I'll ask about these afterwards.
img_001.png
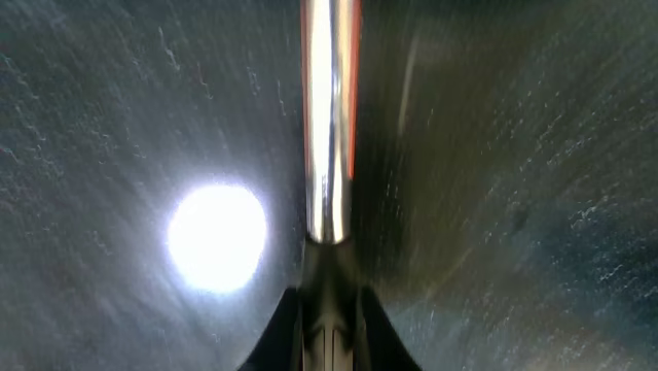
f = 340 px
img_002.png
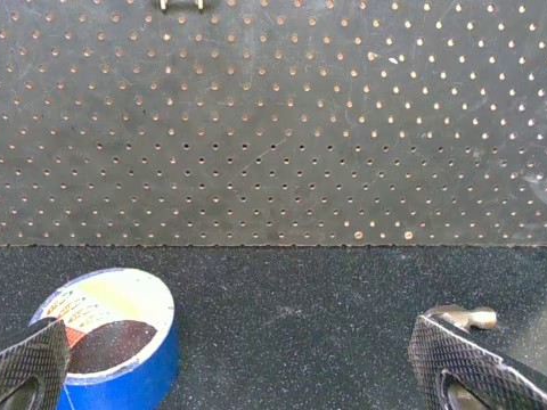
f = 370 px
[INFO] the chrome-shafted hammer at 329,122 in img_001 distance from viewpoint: 105 mm
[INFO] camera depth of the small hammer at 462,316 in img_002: 287 mm
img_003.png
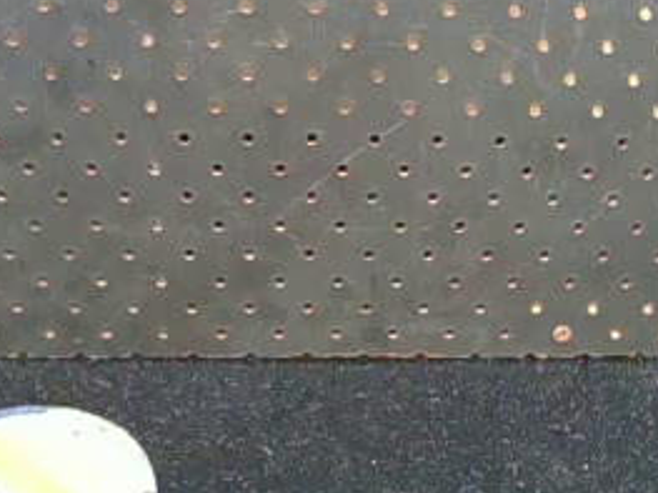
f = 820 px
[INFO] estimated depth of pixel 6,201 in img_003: 337 mm
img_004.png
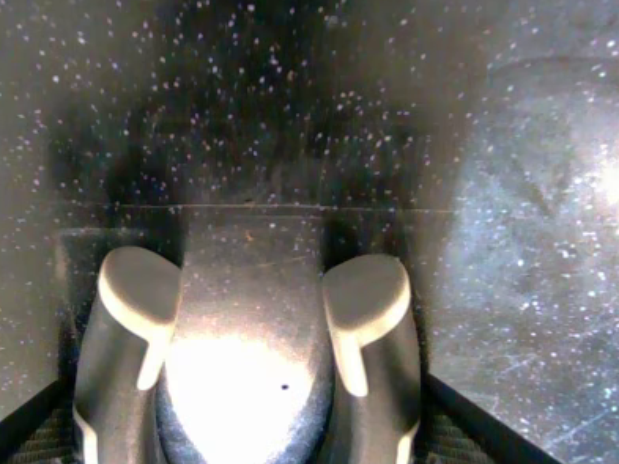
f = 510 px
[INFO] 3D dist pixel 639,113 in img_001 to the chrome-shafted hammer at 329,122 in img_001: 105 mm
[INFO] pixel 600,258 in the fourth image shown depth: 90 mm
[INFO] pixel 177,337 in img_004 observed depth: 85 mm
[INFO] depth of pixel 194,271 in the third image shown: 353 mm
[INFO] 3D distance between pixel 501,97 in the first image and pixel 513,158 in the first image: 21 mm
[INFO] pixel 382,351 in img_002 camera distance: 276 mm
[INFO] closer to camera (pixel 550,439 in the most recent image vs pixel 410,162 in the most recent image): pixel 410,162 in the most recent image
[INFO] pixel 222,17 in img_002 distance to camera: 286 mm
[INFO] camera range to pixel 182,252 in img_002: 358 mm
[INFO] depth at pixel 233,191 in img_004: 74 mm
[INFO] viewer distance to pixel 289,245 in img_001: 122 mm
